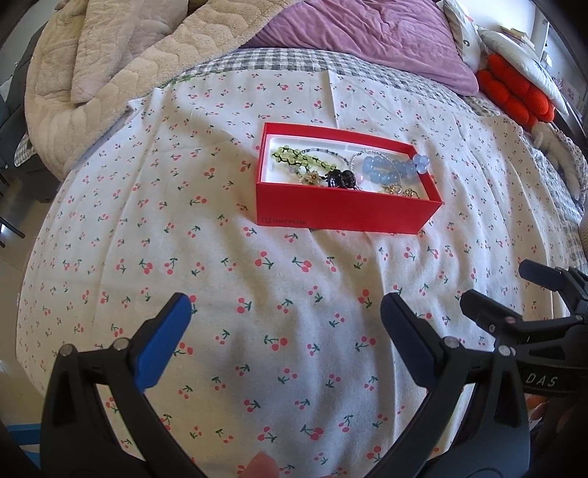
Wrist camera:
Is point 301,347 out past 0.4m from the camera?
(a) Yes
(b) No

(b) No

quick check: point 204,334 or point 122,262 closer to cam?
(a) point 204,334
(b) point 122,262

(a) point 204,334

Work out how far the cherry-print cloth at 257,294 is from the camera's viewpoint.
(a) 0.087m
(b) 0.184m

(b) 0.184m

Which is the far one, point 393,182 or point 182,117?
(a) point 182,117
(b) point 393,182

(a) point 182,117

